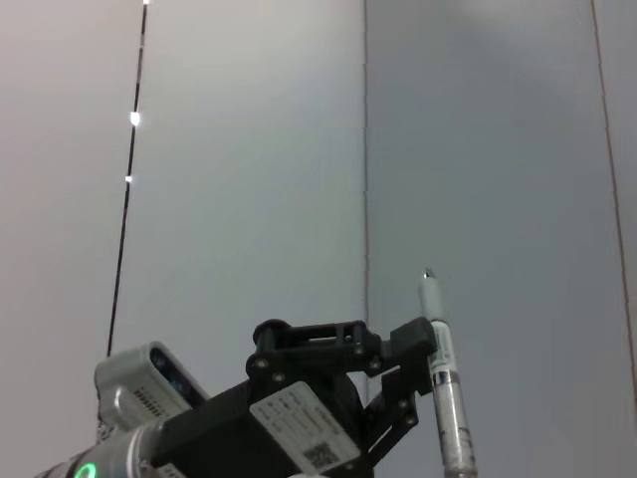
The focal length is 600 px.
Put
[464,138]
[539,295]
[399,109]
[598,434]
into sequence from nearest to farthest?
1. [598,434]
2. [539,295]
3. [464,138]
4. [399,109]

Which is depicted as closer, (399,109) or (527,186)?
(527,186)

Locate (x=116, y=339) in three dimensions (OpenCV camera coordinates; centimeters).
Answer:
(-25.9, 12.2, 75.7)

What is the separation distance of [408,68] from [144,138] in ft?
1.287

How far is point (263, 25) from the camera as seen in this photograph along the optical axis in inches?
37.95

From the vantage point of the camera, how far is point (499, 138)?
2.295 ft

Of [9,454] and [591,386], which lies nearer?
[591,386]

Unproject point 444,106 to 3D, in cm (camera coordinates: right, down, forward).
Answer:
(15.8, -17.8, 79.9)

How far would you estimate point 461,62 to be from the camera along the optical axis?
0.777 metres

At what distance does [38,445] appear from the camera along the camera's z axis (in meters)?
0.682

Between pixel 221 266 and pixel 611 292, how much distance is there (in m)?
0.491

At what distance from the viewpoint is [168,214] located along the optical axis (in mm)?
827

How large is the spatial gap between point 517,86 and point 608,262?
0.772 feet

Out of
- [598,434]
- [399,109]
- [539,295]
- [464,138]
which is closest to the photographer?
[598,434]

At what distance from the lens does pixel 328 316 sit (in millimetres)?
872

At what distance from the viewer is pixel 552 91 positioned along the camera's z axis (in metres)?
0.638

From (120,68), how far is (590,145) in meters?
0.628

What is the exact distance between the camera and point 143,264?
0.795 meters

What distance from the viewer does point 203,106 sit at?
891mm

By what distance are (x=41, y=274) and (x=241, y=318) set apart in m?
0.253

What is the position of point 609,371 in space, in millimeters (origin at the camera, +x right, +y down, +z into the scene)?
(254, 117, 543)

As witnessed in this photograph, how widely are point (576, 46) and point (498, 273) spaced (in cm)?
24.8
